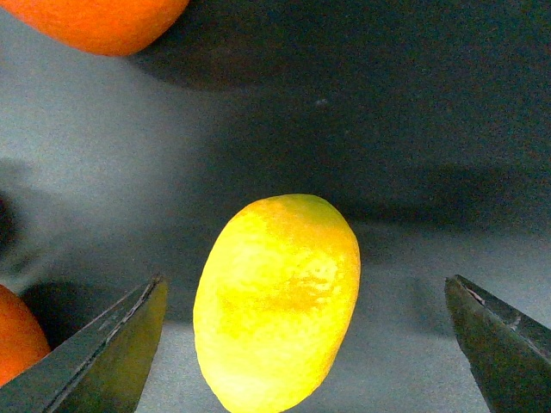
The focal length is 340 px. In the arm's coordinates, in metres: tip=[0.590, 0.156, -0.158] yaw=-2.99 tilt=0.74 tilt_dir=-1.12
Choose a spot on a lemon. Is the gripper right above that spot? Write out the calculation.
Lemon: at (277, 301)
Spot straight below the gripper: (303, 287)
Gap right in the image ≈ -0.008 m
Gap up in the image ≈ -0.004 m
Image right, in the arm's axes = (cos(yaw), sin(yaw)) = (cos(-2.99), sin(-2.99)) = (-0.989, -0.151)
Image up, in the arm's axes = (-sin(yaw), cos(yaw)) = (0.151, -0.989)
Move = gap right · image right + gap up · image up = -0.008 · (-0.989, -0.151) + (-0.004) · (0.151, -0.989) = (0.007, 0.005) m
Target = tip + move = (0.590, 0.156) + (0.007, 0.005) = (0.597, 0.161) m
Distance to move = √(0.007² + 0.005²) = 0.009 m
Lined up (within 0.02 m)? 0.009 < 0.02, so yes
